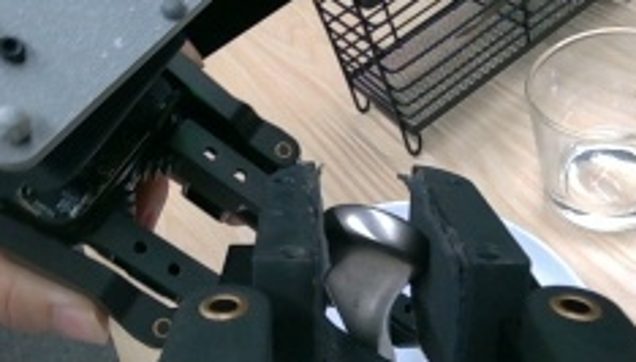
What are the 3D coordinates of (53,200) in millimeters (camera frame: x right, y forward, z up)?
(-62, 138, -4)

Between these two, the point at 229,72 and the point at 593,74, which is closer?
the point at 593,74

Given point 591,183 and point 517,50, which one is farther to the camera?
point 517,50

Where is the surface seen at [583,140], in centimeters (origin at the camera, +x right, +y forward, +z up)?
(11.7, 26.1, 1.8)

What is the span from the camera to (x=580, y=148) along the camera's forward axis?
26.8cm

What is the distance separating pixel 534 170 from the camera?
359 mm

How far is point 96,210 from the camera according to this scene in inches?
5.69

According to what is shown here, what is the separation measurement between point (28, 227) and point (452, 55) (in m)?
0.346

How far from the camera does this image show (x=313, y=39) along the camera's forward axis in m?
0.517

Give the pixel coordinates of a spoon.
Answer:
[365,257]

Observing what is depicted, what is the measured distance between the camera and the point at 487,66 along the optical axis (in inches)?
16.36

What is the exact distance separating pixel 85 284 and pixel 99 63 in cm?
6.5

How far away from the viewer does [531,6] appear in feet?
1.327

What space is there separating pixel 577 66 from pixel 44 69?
0.283 meters

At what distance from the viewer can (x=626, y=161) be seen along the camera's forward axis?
0.267 m

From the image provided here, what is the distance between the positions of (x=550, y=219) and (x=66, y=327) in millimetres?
268

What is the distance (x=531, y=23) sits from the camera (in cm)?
40.6
